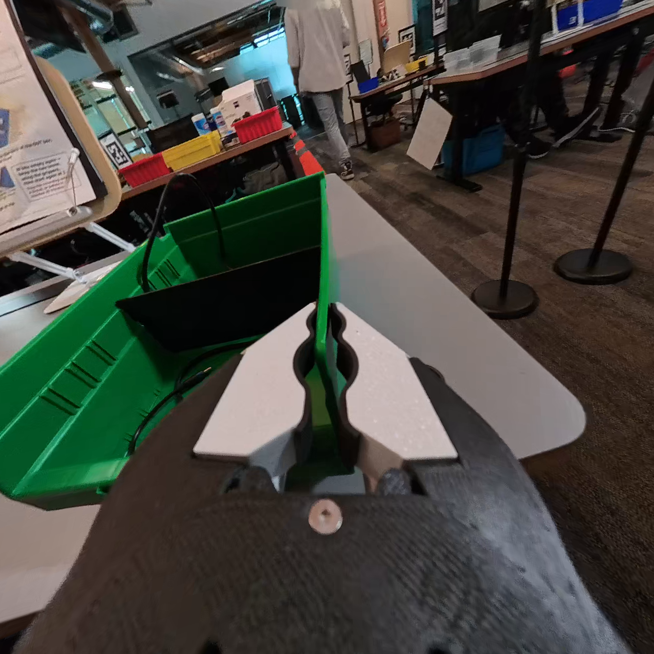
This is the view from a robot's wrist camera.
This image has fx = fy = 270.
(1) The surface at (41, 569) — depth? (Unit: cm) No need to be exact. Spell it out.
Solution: eighteen centimetres
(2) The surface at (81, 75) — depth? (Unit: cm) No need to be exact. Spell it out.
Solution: four hundred seventy centimetres
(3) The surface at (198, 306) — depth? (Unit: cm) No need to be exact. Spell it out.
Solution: twenty-five centimetres
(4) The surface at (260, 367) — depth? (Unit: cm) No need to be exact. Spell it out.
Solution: nine centimetres
